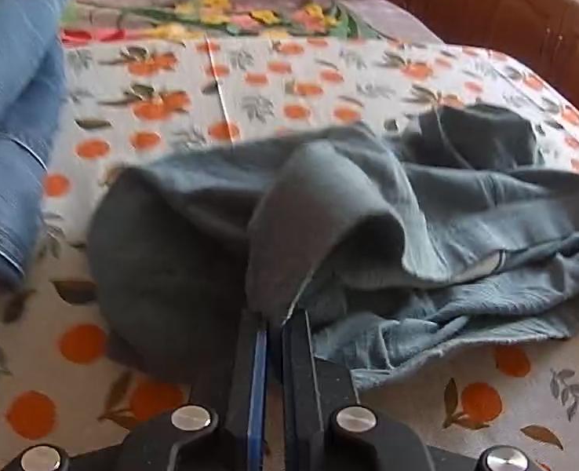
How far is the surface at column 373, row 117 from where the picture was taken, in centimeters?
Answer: 35.0 cm
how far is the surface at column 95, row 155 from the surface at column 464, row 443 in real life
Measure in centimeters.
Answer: 24.6 cm
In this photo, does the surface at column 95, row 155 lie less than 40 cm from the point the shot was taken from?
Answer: yes
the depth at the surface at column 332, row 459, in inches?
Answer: 2.9 in
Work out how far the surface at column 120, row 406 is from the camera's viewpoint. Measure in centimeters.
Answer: 16.9 cm
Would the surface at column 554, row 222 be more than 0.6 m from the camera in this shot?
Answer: no
